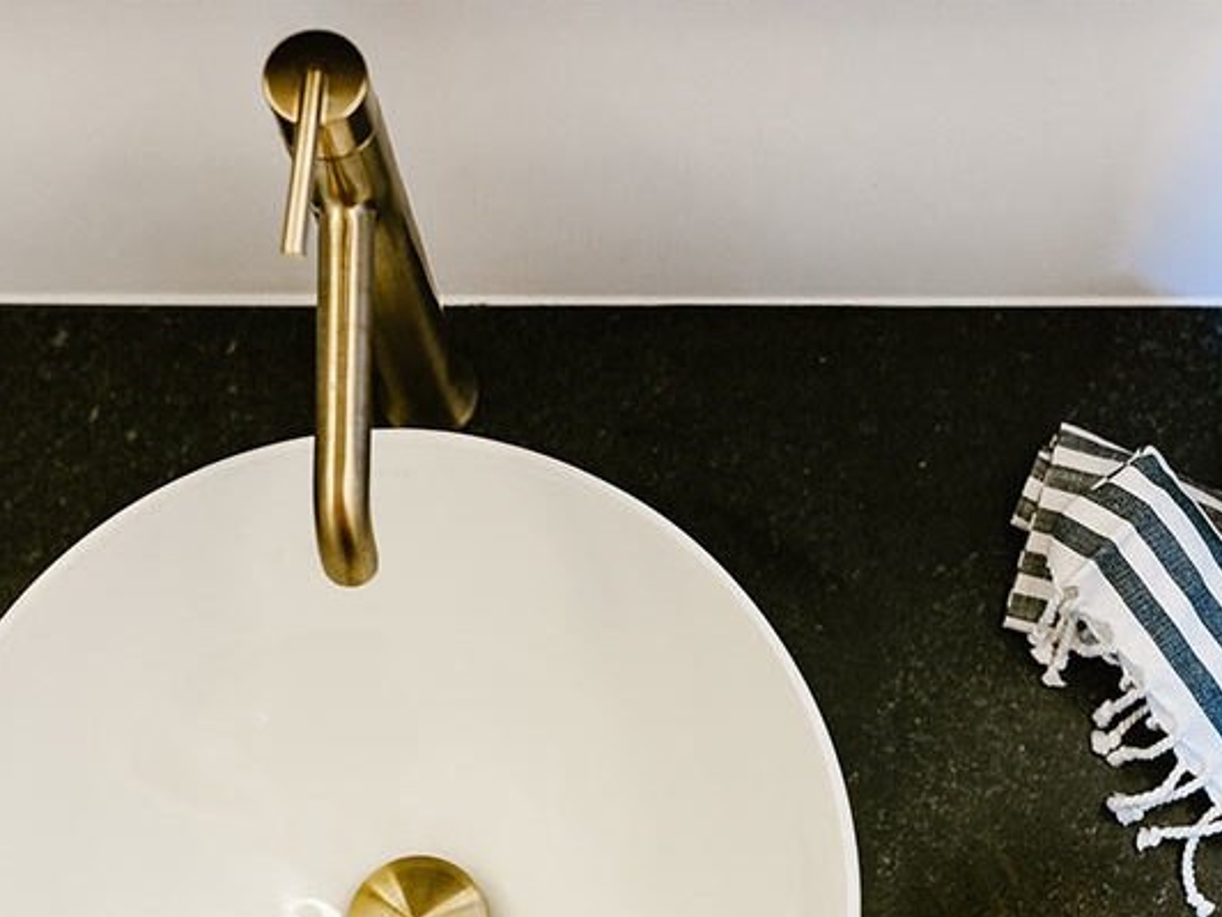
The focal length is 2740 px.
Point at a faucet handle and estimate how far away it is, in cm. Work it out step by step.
Location: (318, 118)
Opposite edges: (299, 256), (322, 31)
Apparent span = sqrt((322 - 299)^2 + (256 - 31)^2) = 226 px
True span: about 8.2 cm
Distance = focal length * true span / apparent span = 2740 * 8.2 / 226 = 99.4 cm
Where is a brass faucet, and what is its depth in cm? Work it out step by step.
Location: (357, 288)
Opposite edges: (325, 31), (370, 578)
Apparent span = sqrt((370 - 325)^2 + (578 - 31)^2) = 549 px
True span: about 20.3 cm
Distance = focal length * true span / apparent span = 2740 * 20.3 / 549 = 101.3 cm
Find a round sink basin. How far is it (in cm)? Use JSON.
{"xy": [237, 885], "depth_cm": 115.2}
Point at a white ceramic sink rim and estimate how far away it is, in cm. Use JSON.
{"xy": [403, 561], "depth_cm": 112.7}
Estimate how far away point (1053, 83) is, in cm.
115.4
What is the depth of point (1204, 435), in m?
1.269
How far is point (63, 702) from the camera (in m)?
1.109
